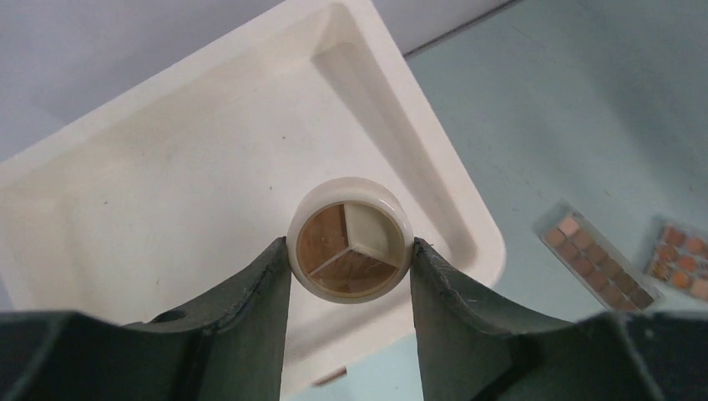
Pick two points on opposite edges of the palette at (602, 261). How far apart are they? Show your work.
Actual size ≈ 5.6 cm
Edges: (582, 283), (615, 249)
Apparent size = √((615 − 582)² + (283 − 249)²) = 47 px
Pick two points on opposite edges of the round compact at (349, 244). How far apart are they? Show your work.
Actual size ≈ 5.0 cm
Edges: (328, 181), (368, 300)
Apparent size = √((368 − 328)² + (300 − 181)²) = 126 px
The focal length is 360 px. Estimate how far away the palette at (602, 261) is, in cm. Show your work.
Depth = focal length × actual size / apparent size = 360 × 5.6 / 47 = 42.9 cm
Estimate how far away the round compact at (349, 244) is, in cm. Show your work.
Depth = focal length × actual size / apparent size = 360 × 5.0 / 126 = 14.3 cm
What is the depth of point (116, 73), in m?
0.317
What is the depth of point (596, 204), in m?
0.417
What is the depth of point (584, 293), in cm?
40.4
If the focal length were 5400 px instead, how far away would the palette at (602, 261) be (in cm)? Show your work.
Depth = focal length × actual size / apparent size = 5400 × 5.6 / 47 = 643.4 cm
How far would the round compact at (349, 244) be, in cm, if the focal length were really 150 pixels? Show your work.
Depth = focal length × actual size / apparent size = 150 × 5.0 / 126 = 6.0 cm
